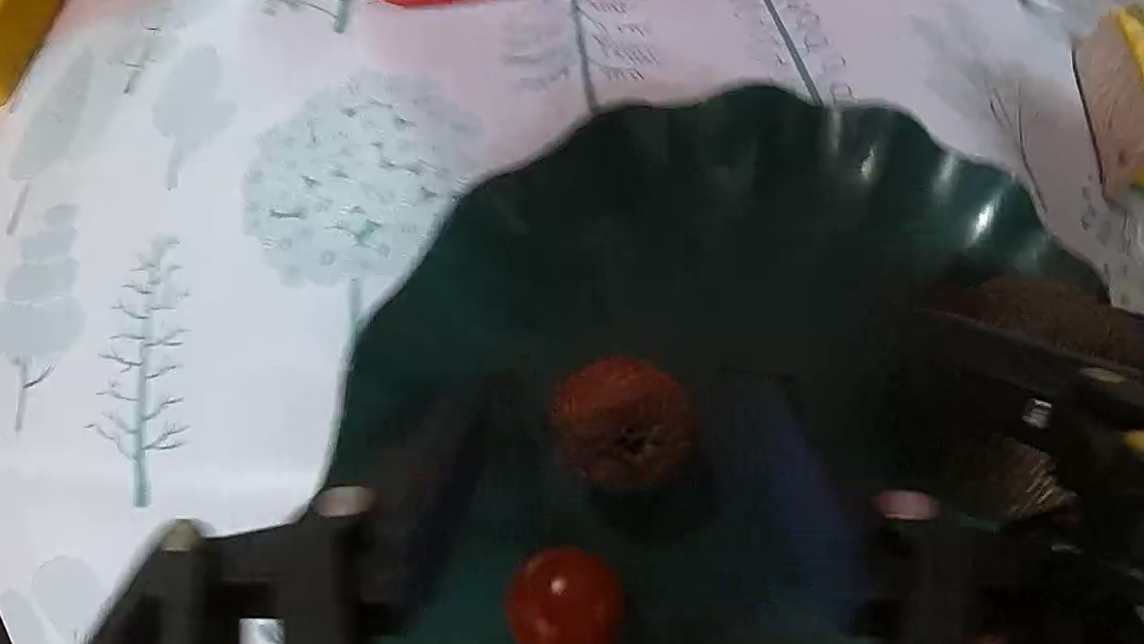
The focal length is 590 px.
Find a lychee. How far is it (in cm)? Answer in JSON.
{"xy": [622, 421], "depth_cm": 11.9}
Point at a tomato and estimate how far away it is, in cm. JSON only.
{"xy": [565, 604], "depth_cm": 10.6}
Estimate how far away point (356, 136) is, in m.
0.191
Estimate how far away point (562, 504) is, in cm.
13.5
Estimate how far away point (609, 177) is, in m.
0.164
